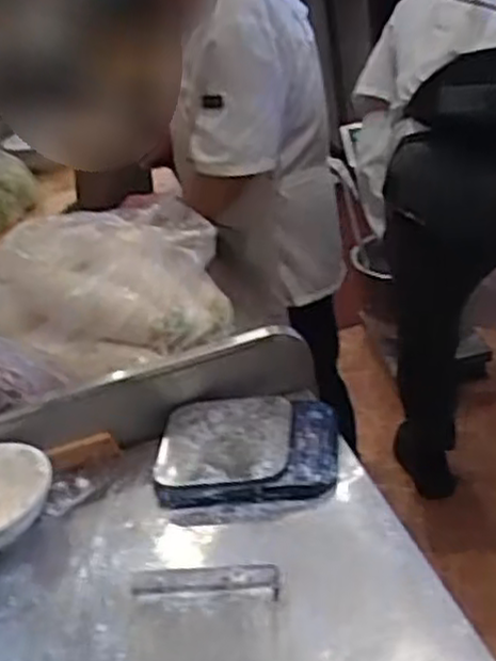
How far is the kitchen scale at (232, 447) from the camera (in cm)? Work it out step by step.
Edges: (154, 462), (338, 448)
Real span ≈ 21.7 cm
Span in the image = √((338 − 154)² + (462 − 448)²) = 185 px
Focal length ≈ 780 px
Depth = focal length × real span ÷ span in the image = 780 × 21.7 ÷ 185 = 91.5 cm
